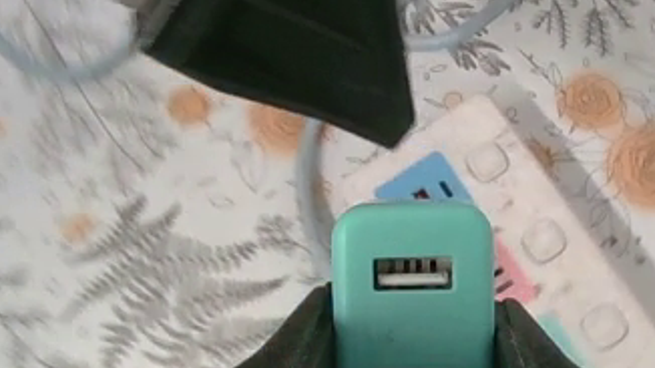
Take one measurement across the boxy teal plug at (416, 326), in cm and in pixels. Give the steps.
Physical size ≈ 2.5 cm
Edges: (335, 328), (493, 326)
Apparent size = √((493 - 335)² + (328 - 326)²) = 158 px
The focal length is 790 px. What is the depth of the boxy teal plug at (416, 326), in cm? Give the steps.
Depth = focal length × physical size / apparent size = 790 × 2.5 / 158 = 12.5 cm
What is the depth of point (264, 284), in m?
0.37
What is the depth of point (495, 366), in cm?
12.2
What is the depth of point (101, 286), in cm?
38.0
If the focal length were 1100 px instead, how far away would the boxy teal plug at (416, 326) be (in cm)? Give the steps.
Depth = focal length × physical size / apparent size = 1100 × 2.5 / 158 = 17.4 cm
